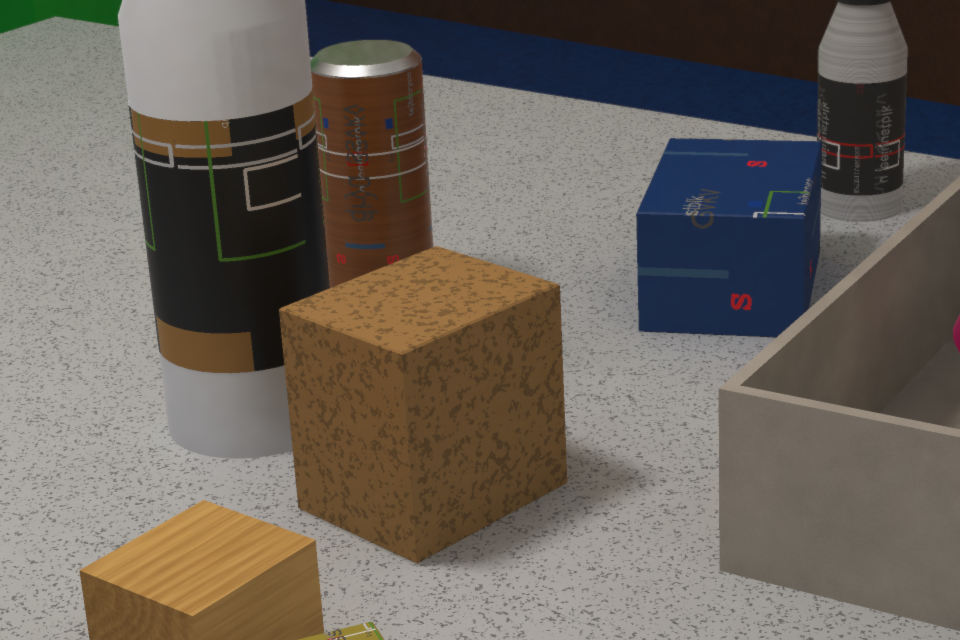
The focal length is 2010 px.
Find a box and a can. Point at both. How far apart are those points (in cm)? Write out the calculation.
Box: pixel (426, 399), depth ≈ 74.7 cm
Can: pixel (371, 155), depth ≈ 93.4 cm
Gap in the image plane ≈ 11.0 cm
Depth gap = 93.4 - 74.7 = 18.7 cm
Distance = sqrt(gap in the image plane^2 + depth gap^2) = sqrt(11.0^2 + 18.7^2) = 21.7 cm
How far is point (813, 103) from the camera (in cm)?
358.7
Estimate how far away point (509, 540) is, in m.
0.780
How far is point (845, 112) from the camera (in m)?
1.060
